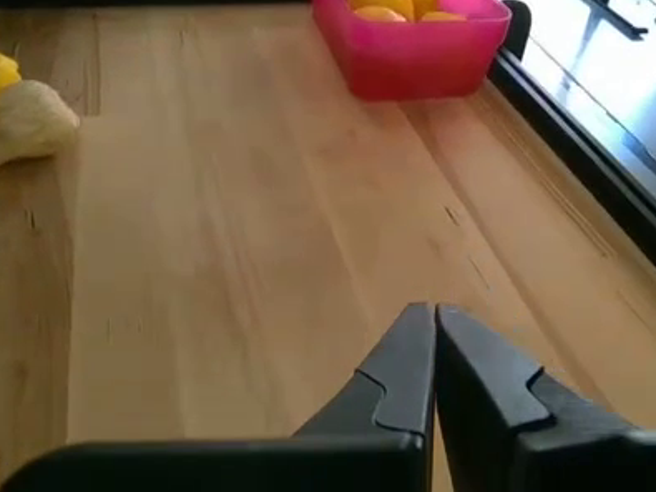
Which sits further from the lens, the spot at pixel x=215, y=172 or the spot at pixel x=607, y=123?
The spot at pixel x=607, y=123

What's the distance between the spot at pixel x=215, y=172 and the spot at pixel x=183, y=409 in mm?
159 mm

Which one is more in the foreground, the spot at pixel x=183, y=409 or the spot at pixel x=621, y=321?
The spot at pixel x=183, y=409

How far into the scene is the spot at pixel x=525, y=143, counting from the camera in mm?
390 mm

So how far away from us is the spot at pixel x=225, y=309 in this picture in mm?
274 mm

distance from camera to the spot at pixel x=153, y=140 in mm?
366 mm

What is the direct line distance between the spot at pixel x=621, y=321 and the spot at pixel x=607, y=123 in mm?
2073 mm

